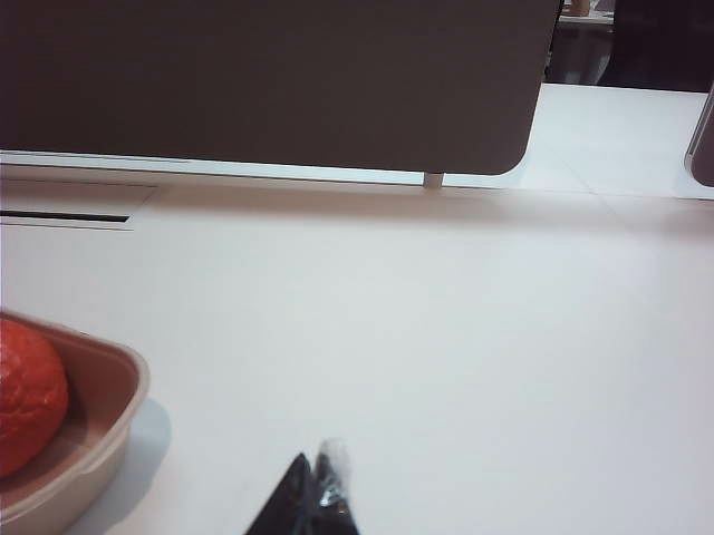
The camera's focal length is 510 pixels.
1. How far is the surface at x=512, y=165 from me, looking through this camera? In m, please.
The camera is 0.604 m from the surface at x=512, y=165.
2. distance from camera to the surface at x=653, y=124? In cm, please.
98.2 cm.
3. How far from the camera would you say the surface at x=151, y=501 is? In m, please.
Maybe 0.247 m.
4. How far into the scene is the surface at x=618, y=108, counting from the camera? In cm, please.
It's about 108.8 cm away.
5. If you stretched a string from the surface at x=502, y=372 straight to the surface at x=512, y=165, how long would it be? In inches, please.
Approximately 13.2 in.
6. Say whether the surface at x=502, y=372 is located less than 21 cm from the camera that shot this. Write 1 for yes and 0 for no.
0
